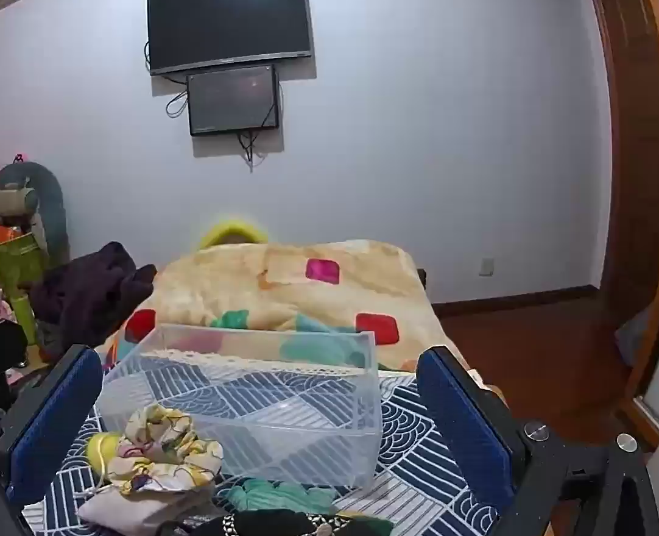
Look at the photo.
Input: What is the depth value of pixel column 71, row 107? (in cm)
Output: about 140.5 cm
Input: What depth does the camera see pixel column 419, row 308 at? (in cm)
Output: about 83.8 cm
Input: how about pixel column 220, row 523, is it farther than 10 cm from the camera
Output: yes
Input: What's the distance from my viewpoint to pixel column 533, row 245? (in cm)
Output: about 185.9 cm
